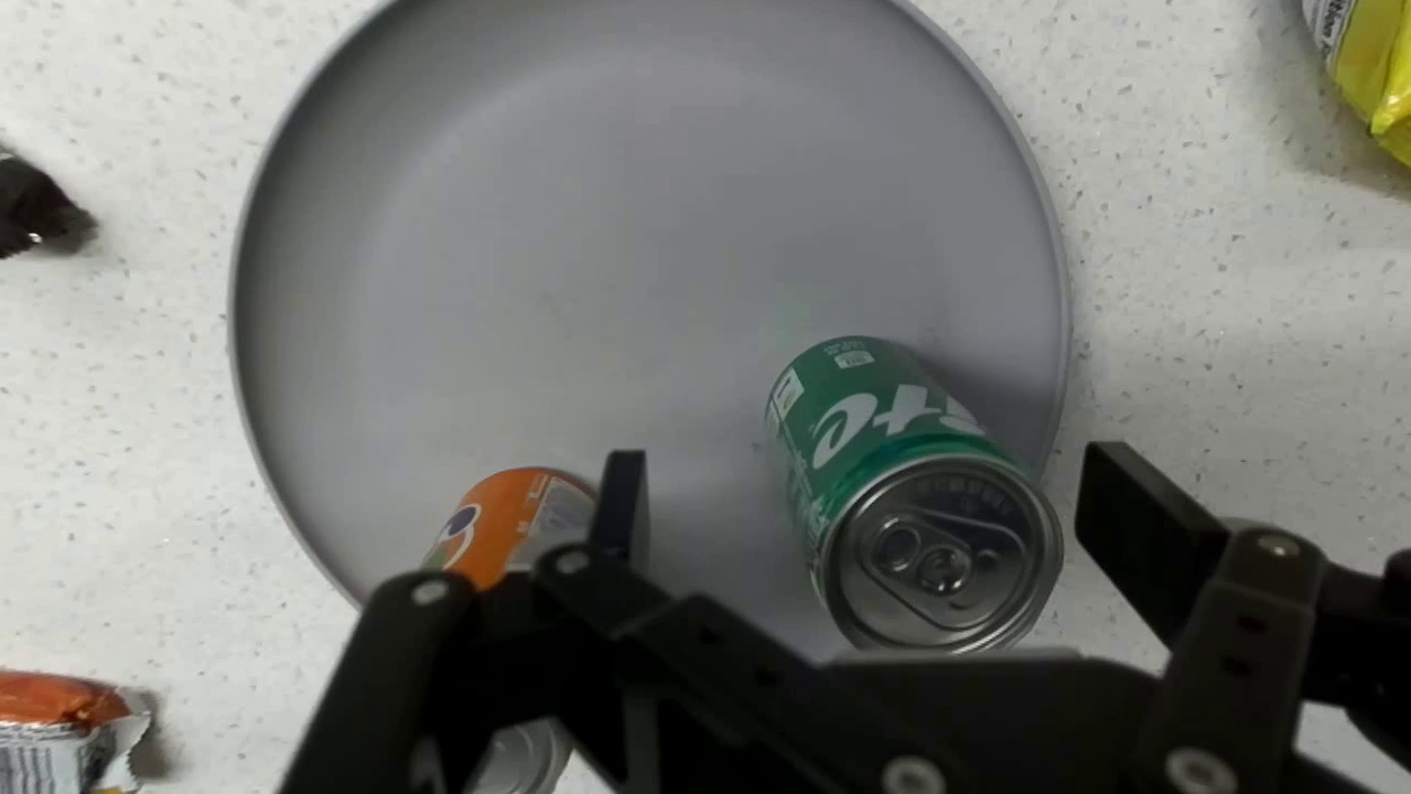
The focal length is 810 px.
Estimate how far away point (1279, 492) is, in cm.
29.3
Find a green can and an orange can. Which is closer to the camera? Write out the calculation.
Green can: at (865, 435), depth ≈ 19.4 cm
Orange can: at (507, 523), depth ≈ 23.8 cm
Compare the depths: 19.4 < 23.8
Answer: green can
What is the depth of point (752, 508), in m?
0.286
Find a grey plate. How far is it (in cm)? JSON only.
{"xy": [650, 199], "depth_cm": 25.2}
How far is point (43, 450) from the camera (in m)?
0.270
